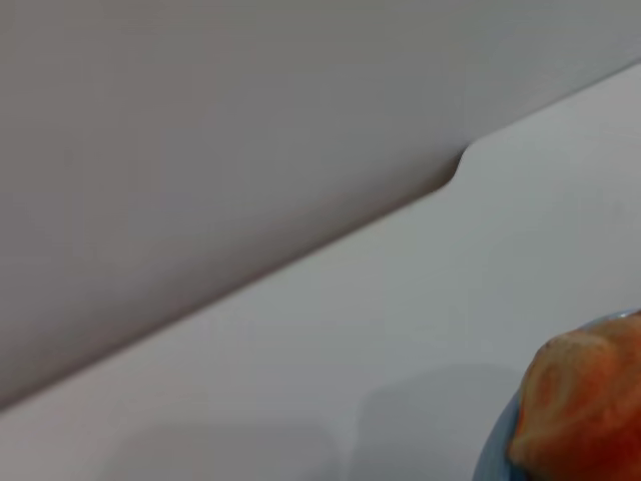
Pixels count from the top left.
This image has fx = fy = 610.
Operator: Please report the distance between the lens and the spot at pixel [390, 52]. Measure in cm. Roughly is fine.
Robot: around 31 centimeters
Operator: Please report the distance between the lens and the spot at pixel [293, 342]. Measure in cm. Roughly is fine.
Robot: around 33 centimeters
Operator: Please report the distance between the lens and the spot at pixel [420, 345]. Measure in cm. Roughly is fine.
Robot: around 33 centimeters
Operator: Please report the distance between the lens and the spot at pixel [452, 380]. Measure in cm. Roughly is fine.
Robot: around 32 centimeters
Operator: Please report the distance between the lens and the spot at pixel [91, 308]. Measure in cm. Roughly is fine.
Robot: around 31 centimeters
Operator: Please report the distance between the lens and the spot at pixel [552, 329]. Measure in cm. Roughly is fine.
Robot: around 35 centimeters
